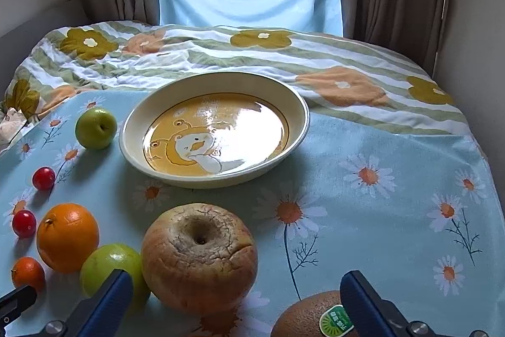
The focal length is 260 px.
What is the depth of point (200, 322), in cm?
16.6
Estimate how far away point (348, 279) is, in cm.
10.2
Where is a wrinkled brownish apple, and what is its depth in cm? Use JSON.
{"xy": [198, 251], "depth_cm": 13.3}
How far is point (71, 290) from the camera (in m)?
0.181
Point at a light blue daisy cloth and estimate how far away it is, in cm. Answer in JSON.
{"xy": [406, 211], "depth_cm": 20.6}
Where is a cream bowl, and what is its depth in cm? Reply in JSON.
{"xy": [260, 87], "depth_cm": 30.4}
